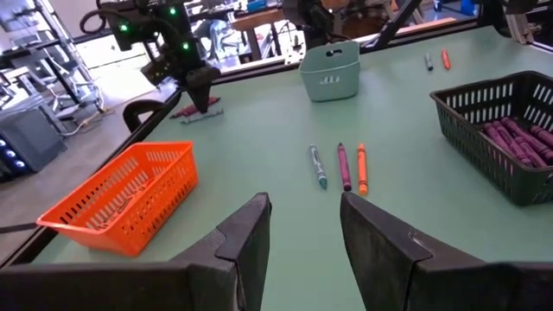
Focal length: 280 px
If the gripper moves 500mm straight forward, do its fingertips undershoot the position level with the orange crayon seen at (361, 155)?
no
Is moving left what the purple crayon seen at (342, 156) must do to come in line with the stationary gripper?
yes
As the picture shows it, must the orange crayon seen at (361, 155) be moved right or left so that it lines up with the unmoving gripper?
left
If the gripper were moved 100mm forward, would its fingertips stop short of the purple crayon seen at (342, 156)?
yes
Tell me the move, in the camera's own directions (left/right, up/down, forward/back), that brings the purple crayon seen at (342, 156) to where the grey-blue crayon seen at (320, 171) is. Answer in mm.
left by 30; down by 17; back by 17
